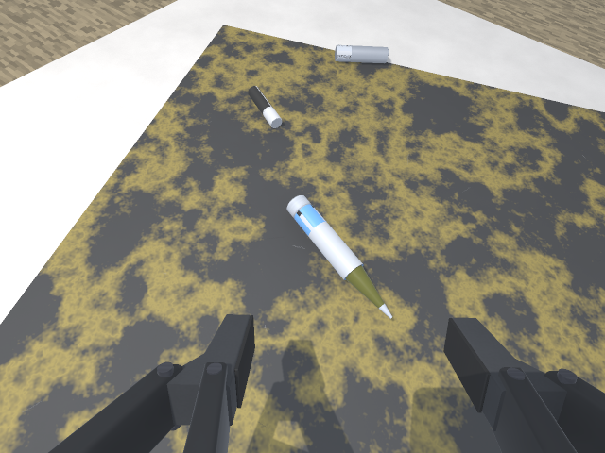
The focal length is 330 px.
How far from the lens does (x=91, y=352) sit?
18.2 cm

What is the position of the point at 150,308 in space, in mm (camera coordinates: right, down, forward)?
(-89, 48, 196)

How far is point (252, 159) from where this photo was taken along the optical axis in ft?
0.848

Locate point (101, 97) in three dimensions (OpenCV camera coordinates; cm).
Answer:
(-17.0, -10.9, 28.3)

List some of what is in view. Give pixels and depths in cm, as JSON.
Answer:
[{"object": "marker", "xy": [335, 249], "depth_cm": 20.7}, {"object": "battery", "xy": [265, 107], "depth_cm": 27.4}]

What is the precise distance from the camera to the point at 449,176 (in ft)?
0.863

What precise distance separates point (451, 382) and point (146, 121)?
285 millimetres

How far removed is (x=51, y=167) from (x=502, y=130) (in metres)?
0.365

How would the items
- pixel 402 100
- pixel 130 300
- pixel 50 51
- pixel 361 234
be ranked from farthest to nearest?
1. pixel 50 51
2. pixel 402 100
3. pixel 361 234
4. pixel 130 300

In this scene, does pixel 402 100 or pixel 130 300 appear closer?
pixel 130 300

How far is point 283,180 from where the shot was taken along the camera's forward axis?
0.250 m

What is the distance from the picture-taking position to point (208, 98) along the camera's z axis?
0.289 meters

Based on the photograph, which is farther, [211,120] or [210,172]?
[211,120]

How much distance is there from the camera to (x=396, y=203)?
247mm

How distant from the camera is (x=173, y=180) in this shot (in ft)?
0.797

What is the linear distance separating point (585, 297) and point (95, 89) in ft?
1.326

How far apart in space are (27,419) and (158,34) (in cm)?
33.3

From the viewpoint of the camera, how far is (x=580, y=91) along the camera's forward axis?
33.4cm
